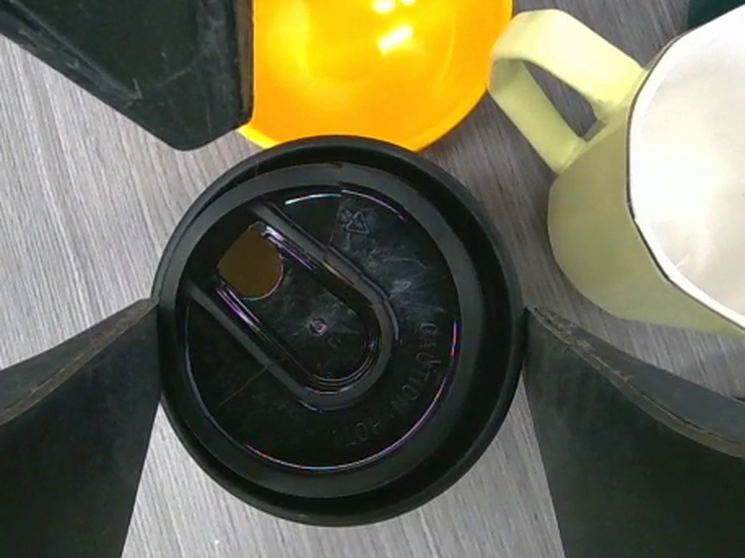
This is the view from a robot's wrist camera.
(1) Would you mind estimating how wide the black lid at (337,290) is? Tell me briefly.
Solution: The black lid at (337,290): about 78 millimeters.
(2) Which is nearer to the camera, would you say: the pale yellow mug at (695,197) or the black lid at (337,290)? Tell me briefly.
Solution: It's the black lid.
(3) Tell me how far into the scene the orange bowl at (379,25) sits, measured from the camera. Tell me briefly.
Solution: Close to 245 millimeters.
